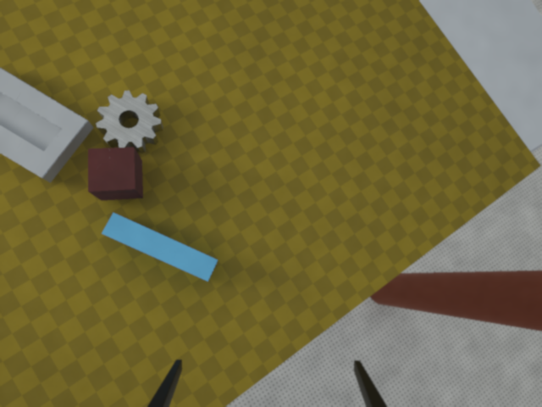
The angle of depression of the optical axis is 76 degrees.
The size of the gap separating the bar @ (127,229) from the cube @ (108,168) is 1.2cm.
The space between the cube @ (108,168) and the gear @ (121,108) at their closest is 0.4cm.
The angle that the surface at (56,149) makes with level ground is 1 degree.
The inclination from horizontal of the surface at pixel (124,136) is 0 degrees.
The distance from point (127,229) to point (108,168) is 3.9cm.
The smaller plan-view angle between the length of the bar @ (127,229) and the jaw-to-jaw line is 23 degrees.
